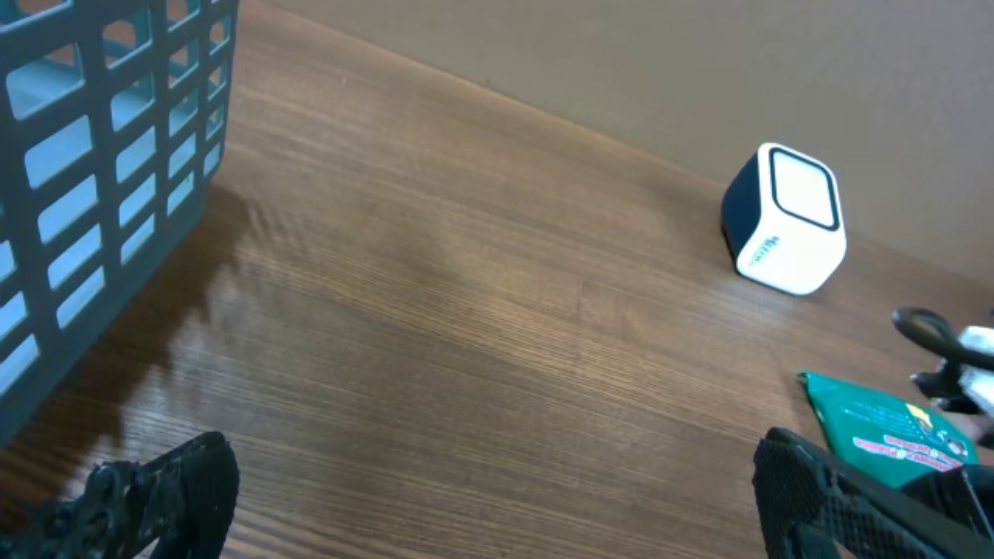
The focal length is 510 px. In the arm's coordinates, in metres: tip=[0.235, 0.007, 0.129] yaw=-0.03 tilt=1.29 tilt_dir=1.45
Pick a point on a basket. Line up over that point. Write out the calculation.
Basket: pixel (115, 67)
Going straight down, the gripper lands: below the picture
Error right in the picture ≈ -0.125 m
Error up in the picture ≈ 0.114 m
Picture right, in the arm's axes = (cos(yaw), sin(yaw)) = (cos(-0.03), sin(-0.03)) = (1.000, -0.030)
Picture up, in the arm's axes = (-sin(yaw), cos(yaw)) = (0.030, 1.000)
Move = error right * picture right + error up * picture up = -0.125 * (1.000, -0.030) + 0.114 * (0.030, 1.000) = (-0.122, 0.118) m
Target = tip + move = (0.235, 0.007) + (-0.122, 0.118) = (0.113, 0.125) m
Distance to move = sqrt((-0.122)^2 + 0.118^2) = 0.170 m
Lined up to begin with (within 0.02 m)? 0.170 >= 0.02, so no
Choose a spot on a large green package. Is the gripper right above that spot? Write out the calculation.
Large green package: pixel (892, 437)
Going straight down, the gripper lands: below the picture
Error right in the picture ≈ 0.332 m
Error up in the picture ≈ 0.135 m
Picture right, in the arm's axes = (cos(yaw), sin(yaw)) = (cos(-0.03), sin(-0.03)) = (1.000, -0.030)
Picture up, in the arm's axes = (-sin(yaw), cos(yaw)) = (0.030, 1.000)
Move = error right * picture right + error up * picture up = 0.332 * (1.000, -0.030) + 0.135 * (0.030, 1.000) = (0.336, 0.125) m
Target = tip + move = (0.235, 0.007) + (0.336, 0.125) = (0.571, 0.132) m
Distance to move = sqrt(0.336^2 + 0.125^2) = 0.358 m
Lined up (within 0.02 m)? 0.358 >= 0.02, so no
